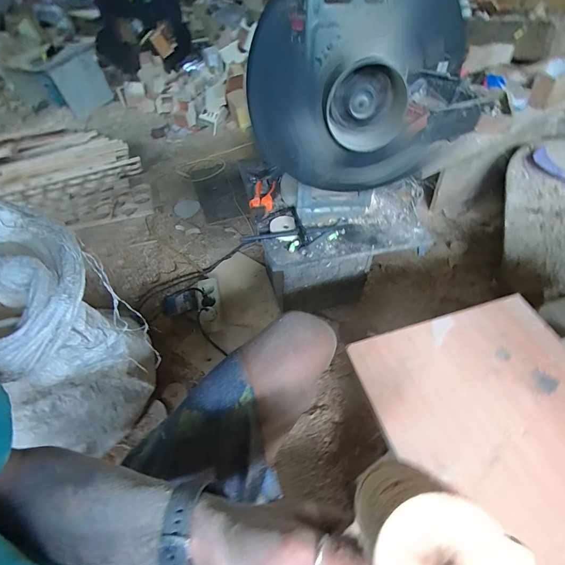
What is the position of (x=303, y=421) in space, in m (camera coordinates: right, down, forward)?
(0.045, 0.298, 0.710)

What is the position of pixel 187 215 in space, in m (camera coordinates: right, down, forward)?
(-0.372, -0.264, 1.296)

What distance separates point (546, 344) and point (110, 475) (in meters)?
0.564

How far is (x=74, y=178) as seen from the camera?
1356 mm

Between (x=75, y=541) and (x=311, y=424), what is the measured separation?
0.501 metres

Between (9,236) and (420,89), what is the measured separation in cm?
106.4

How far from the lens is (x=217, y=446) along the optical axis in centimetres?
39.2

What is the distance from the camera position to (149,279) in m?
1.055

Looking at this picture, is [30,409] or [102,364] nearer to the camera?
[102,364]

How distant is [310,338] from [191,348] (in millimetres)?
514

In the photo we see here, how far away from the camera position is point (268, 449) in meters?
0.403

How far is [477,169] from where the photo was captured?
1.174m

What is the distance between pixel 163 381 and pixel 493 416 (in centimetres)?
67.6

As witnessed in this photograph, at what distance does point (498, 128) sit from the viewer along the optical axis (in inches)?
42.32

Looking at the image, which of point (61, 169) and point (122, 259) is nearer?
point (122, 259)

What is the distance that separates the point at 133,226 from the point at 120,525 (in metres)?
1.163

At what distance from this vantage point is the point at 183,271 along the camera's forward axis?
1.077 metres

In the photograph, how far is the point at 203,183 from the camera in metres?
1.415

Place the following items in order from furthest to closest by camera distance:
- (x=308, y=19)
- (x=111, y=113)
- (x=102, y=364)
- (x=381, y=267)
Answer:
(x=111, y=113) → (x=381, y=267) → (x=102, y=364) → (x=308, y=19)

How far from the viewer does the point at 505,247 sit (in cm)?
100.7

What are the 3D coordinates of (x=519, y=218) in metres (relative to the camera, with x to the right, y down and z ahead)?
(0.737, -0.198, 1.029)

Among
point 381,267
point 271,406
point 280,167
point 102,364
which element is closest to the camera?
point 271,406

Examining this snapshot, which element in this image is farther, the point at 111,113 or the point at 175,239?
the point at 111,113
